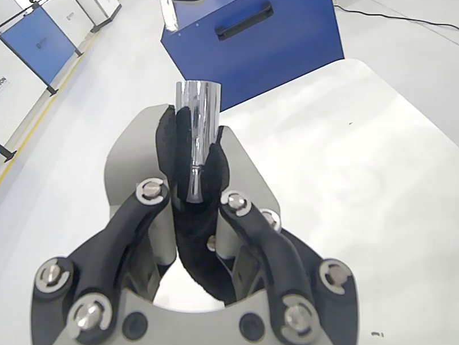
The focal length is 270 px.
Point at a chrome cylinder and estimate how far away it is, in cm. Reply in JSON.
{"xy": [199, 96], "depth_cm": 11.8}
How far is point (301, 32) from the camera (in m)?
0.662
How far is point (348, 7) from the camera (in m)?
1.921
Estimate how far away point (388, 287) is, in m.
0.305
